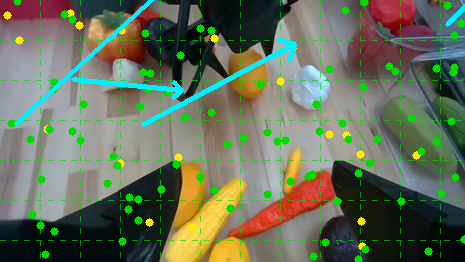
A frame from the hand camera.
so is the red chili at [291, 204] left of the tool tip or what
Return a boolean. false
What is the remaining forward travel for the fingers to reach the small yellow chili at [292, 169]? 18.1cm
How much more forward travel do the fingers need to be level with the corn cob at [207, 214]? 11.8cm
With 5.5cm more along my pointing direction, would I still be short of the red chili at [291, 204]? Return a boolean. true
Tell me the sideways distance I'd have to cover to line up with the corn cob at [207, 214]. 4.2cm to the left
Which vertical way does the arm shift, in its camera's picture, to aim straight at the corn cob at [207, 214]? down
